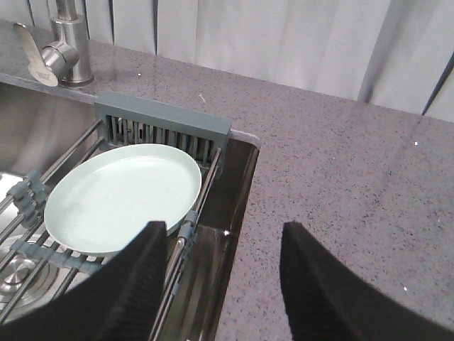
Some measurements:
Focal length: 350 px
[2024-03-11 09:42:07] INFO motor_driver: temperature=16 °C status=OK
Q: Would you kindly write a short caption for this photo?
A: A pale plate on a rack over a sink
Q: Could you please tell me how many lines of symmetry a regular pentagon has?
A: A regular pentagon has five lines of symmetry.
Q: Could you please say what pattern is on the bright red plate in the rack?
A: The plate in the rack is actually plain and whitish, not bright red, and no pattern is visible on it.
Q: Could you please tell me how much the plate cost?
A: I'm afraid the photo can't tell me what the plate cost.
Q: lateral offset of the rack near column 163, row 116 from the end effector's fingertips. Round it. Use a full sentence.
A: The left-right offset of the rack near column 163, row 116 with respect to the end effector is 3 inches left.
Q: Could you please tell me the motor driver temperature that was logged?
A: 16 °C
